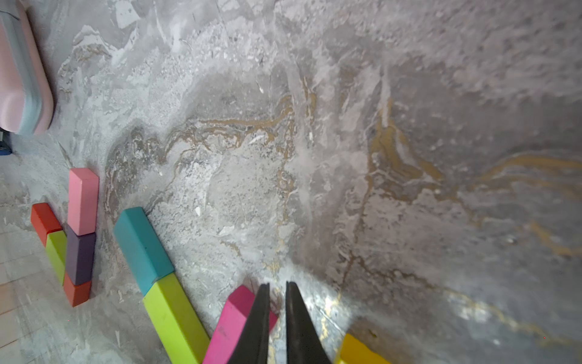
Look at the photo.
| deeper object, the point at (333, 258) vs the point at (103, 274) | point at (103, 274) |
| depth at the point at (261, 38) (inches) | 4.3 |
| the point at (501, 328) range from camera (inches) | 2.9 |
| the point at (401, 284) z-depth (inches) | 3.4 |
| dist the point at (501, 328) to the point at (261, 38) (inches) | 6.1 |
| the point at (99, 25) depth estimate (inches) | 7.3 |
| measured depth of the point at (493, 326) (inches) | 2.9 |
